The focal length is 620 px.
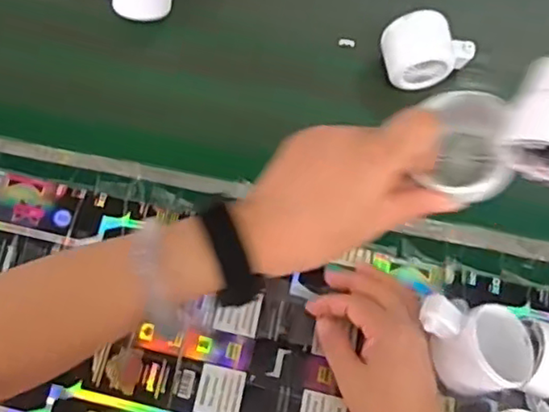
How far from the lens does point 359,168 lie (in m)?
0.346

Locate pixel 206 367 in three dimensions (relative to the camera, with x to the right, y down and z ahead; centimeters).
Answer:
(-5.5, 12.9, 48.3)

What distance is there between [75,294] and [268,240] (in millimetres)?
116

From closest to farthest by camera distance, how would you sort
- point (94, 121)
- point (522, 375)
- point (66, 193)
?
point (522, 375), point (66, 193), point (94, 121)

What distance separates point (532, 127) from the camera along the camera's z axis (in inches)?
13.49

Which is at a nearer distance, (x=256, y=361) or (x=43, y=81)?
(x=256, y=361)

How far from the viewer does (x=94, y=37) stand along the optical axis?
2.568 feet

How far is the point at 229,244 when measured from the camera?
1.141 feet

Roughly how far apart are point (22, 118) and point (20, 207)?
29.4 cm

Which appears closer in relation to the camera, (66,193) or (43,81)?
(66,193)

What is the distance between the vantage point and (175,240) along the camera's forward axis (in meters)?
0.346

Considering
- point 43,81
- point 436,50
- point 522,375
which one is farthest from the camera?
point 43,81

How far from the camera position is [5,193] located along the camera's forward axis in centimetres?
52.0

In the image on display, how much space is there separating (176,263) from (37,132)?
0.534 m

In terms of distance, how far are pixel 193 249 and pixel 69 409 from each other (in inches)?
8.25

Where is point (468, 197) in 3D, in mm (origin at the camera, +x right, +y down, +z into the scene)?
(110, -4, 381)

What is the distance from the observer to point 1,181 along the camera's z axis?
0.528 m

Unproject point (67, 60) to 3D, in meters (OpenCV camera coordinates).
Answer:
(-0.266, -0.185, 0.769)

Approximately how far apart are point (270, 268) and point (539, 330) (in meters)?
0.238

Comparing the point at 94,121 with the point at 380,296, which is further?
the point at 94,121

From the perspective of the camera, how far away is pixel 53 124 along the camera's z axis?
31.50 inches

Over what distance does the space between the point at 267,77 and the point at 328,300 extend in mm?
300

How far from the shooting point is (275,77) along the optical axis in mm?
691
